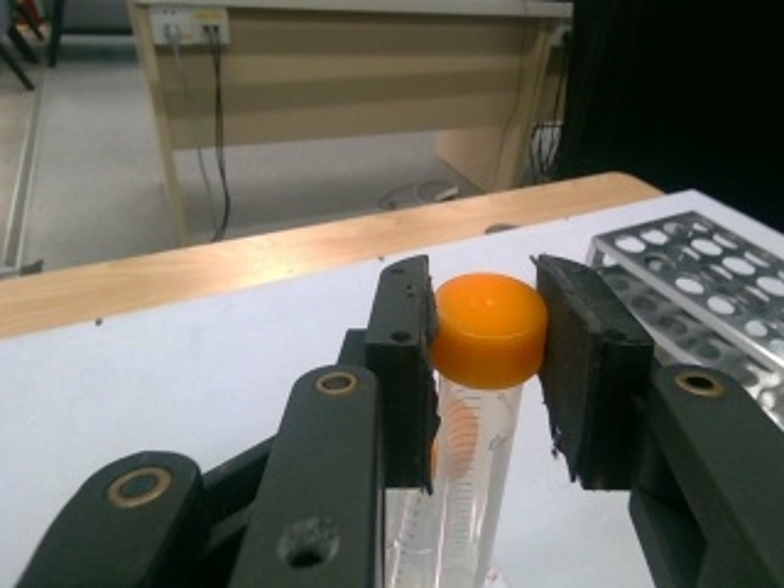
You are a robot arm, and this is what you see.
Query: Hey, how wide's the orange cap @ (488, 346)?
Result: 20 millimetres.
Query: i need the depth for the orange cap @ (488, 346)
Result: 97 millimetres.
